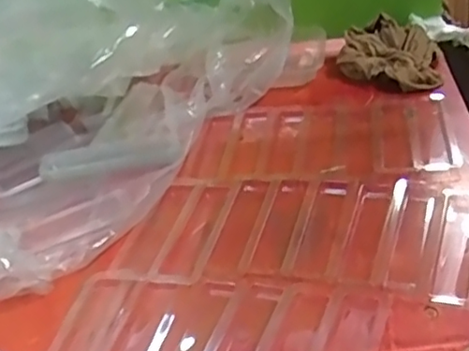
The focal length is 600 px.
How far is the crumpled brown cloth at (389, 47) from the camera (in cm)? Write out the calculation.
Opposite edges: (337, 56), (442, 81)
Real size ≈ 13.3 cm
Size in pixels = sqrt((442 - 337)^2 + (81 - 56)^2) = 108 px
Depth = focal length * real size / size in pixels = 600 * 13.3 / 108 = 73.9 cm
